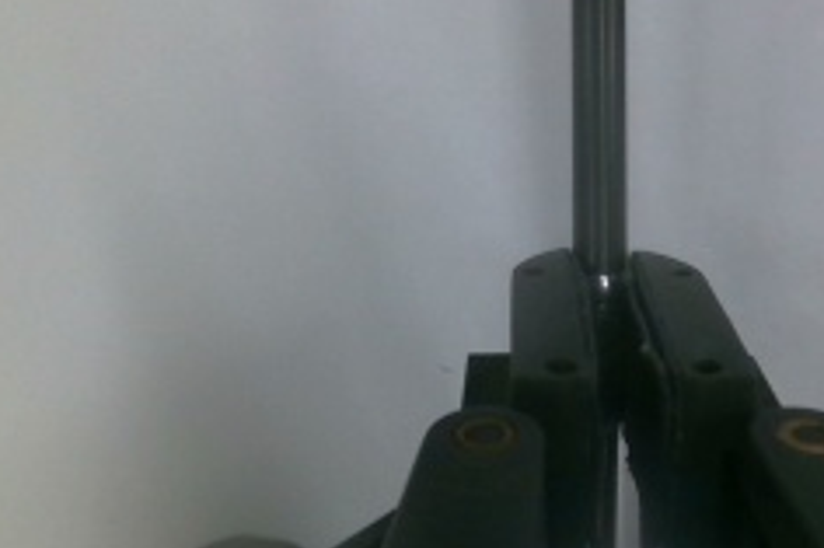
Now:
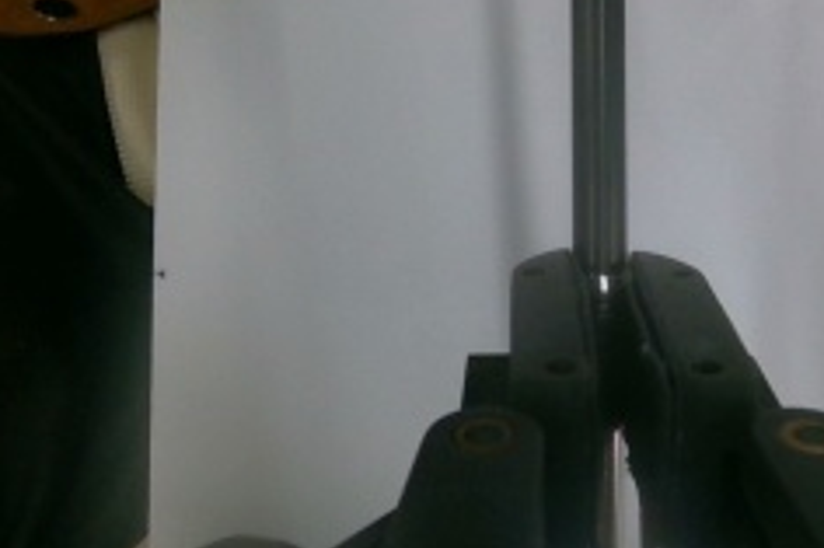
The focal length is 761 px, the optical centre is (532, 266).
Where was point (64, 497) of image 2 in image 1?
out of view
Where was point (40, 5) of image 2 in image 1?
out of view
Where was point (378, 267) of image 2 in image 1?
out of view
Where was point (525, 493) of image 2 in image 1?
on the gripper
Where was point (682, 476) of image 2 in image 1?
on the gripper
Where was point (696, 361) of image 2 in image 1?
on the gripper
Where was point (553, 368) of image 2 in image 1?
on the gripper
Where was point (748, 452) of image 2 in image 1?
on the gripper
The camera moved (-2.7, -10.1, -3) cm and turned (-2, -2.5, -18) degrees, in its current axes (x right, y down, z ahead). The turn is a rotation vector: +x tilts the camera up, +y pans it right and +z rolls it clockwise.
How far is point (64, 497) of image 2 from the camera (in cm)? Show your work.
Same point in image 1: out of view, so can't triangulate
Estimated depth ≈ 23.9 cm
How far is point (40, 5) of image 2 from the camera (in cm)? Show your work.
Same point in image 1: out of view, so can't triangulate
Estimated depth ≈ 28.4 cm
